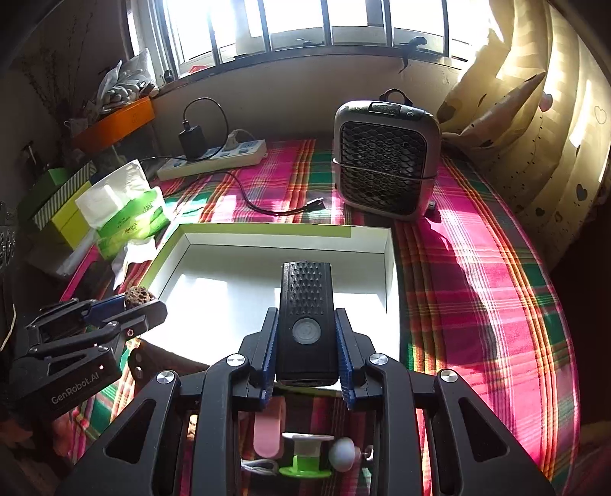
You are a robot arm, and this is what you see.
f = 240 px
The nearer to the camera, of point 278,441 and point 161,316, is point 278,441.
Taking depth into account, point 172,162 and point 278,441 are 0.553 m apart.
Point 120,258 has a depth from the camera of 0.267 m.
In this image, the depth of point 455,273 is roughly 0.207 m.
By my estimate, point 216,187 is 0.374 m from the camera.
The z-distance from the camera to point 172,162 is 0.451 m.
The range from the camera to point 264,442 is 0.114 m.
